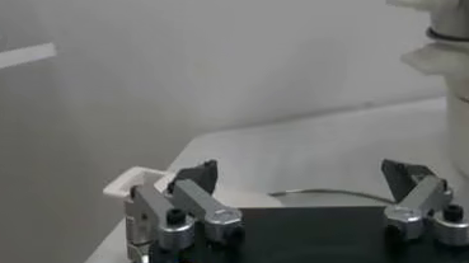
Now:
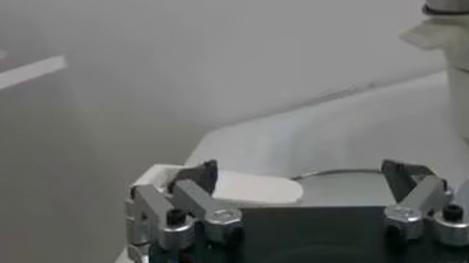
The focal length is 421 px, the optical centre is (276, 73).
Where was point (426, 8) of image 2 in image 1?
[430, 31]
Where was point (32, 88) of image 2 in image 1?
[23, 74]
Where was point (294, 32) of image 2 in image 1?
[294, 43]
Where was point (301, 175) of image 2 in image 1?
[285, 191]
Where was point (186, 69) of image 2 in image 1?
[181, 70]
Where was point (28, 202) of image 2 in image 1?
[7, 190]
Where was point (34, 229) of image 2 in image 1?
[10, 218]
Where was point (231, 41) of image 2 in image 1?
[230, 46]
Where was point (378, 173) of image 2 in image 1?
[365, 197]
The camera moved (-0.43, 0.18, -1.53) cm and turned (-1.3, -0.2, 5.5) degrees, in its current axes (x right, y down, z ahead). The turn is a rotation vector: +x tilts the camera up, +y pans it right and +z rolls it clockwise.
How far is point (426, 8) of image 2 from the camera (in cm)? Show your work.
Same point in image 1: (430, 31)
Lens distortion: small
With the camera's turn undone = (430, 31) rotated by (1.3, 0.2, -5.5) degrees = (427, 7)
Shift in x = 427 - 426 = 1 px, too small to triangulate
Estimated depth ≈ 42.8 cm
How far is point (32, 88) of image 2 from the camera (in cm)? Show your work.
Same point in image 1: (23, 74)
Lens distortion: small
With the camera's turn undone = (23, 74) rotated by (1.3, 0.2, -5.5) degrees = (26, 89)
Shift in x = 26 - 32 = -6 px, too small to triangulate
Estimated depth ≈ 86.1 cm
